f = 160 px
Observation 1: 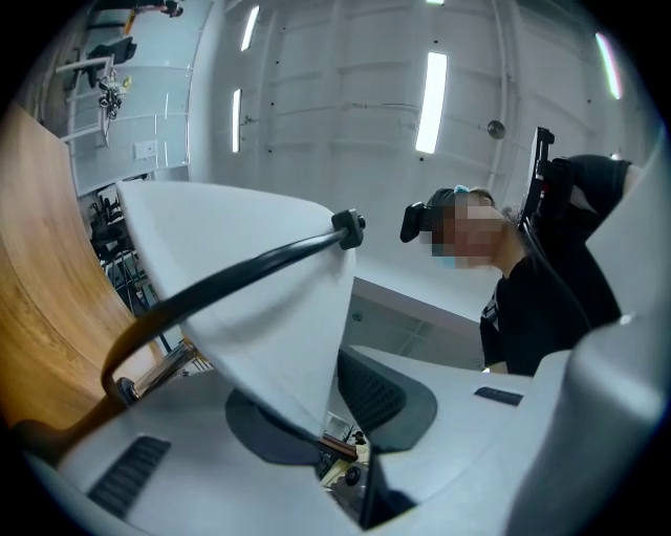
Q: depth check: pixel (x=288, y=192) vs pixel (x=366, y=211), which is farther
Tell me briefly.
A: Pixel (x=288, y=192) is deeper.
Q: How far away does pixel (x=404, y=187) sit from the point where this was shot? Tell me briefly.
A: That's 2.2 m.
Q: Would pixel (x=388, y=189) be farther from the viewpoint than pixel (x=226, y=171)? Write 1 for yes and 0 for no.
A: 0
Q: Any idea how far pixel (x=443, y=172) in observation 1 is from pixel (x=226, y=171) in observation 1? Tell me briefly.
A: It comes to 4.7 m.
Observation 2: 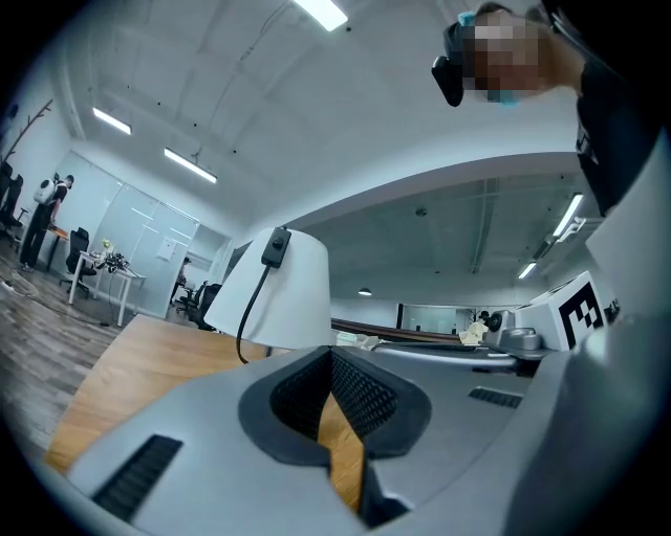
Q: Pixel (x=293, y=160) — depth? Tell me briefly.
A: Somewhere near 2.7 m.
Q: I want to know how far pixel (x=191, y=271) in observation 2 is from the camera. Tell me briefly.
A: Approximately 3.8 m.
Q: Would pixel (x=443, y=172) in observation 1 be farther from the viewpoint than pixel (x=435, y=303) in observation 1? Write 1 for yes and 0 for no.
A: 1
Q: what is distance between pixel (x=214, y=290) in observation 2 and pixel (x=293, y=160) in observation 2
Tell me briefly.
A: Looks like 2.8 m.
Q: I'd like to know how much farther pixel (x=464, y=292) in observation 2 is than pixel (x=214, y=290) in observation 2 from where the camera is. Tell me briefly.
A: By about 2.0 m.
